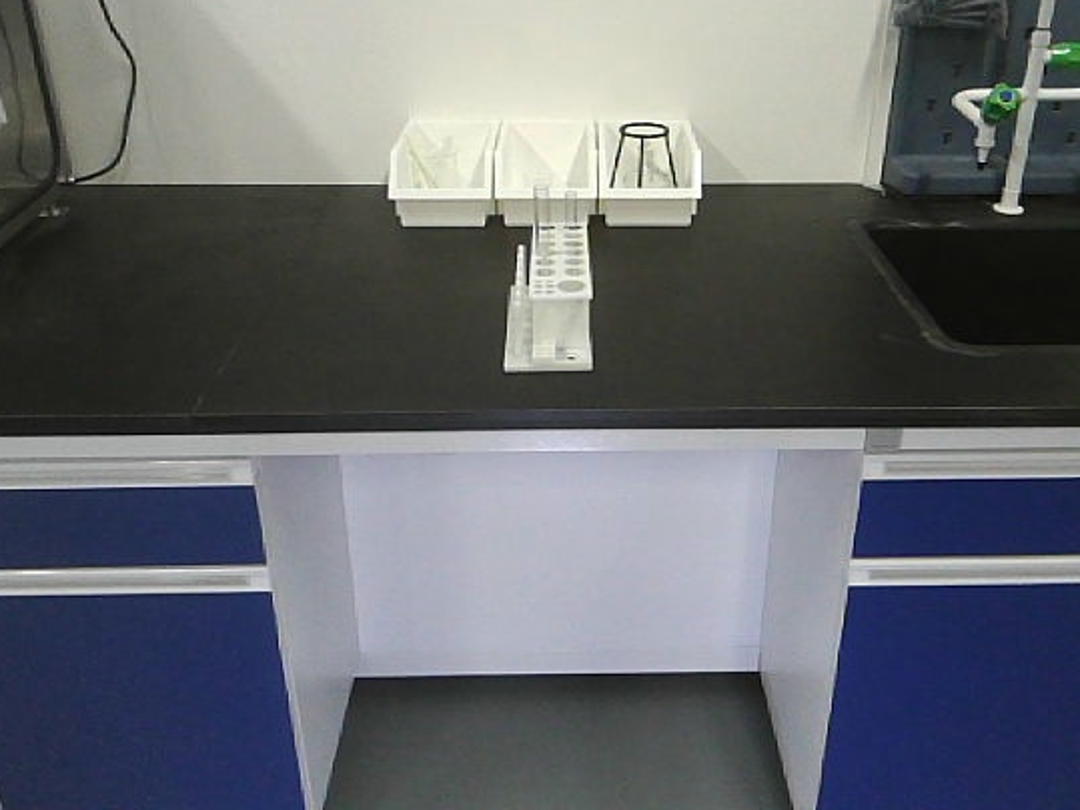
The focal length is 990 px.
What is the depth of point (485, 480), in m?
1.503
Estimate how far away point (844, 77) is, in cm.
162.5
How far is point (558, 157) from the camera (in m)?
1.661
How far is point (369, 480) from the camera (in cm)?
149.6
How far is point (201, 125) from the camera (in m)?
1.669
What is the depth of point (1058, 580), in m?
1.157
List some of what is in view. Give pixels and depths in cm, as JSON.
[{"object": "black wire tripod stand", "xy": [642, 137], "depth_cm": 163.3}, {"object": "white test tube rack", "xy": [550, 307], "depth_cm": 109.7}, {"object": "clear glass flask", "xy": [644, 161], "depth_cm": 157.0}, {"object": "clear glass beaker", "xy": [431, 161], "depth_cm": 162.3}]
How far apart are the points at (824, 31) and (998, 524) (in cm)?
85.2
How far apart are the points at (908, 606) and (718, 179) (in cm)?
78.6
